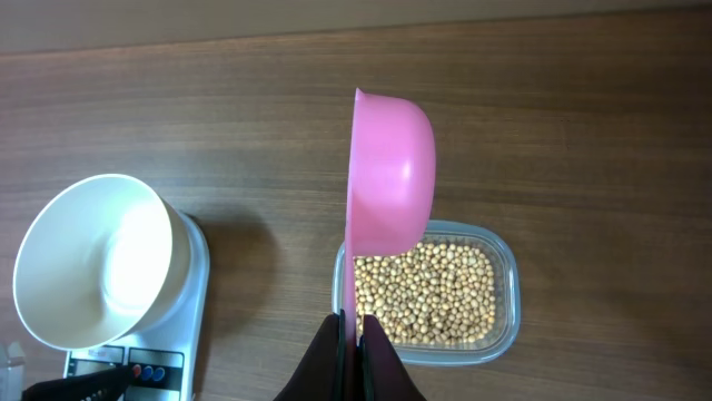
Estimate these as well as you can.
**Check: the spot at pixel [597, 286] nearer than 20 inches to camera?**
Yes

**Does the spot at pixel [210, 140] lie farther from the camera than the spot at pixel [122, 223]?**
Yes

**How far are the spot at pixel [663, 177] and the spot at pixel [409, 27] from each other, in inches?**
13.5 inches

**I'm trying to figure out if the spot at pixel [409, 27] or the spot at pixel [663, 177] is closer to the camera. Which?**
The spot at pixel [663, 177]

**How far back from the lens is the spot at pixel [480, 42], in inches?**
18.1 inches

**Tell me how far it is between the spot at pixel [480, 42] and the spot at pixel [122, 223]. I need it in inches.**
19.0 inches

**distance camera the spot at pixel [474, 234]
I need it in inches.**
12.6 inches

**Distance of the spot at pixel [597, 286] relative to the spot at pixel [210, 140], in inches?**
18.9 inches

